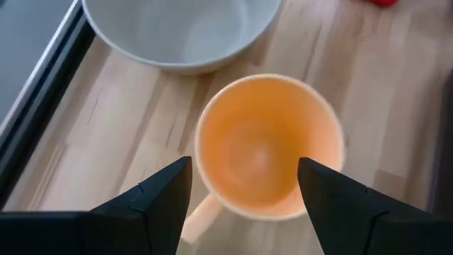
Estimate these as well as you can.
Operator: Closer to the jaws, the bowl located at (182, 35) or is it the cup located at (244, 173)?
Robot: The cup
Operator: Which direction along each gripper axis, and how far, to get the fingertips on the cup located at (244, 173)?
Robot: 0.5 cm right, 5.5 cm down and 8.7 cm forward
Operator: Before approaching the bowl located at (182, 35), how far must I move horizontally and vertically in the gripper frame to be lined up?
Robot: 6.1 cm left and 6.7 cm up
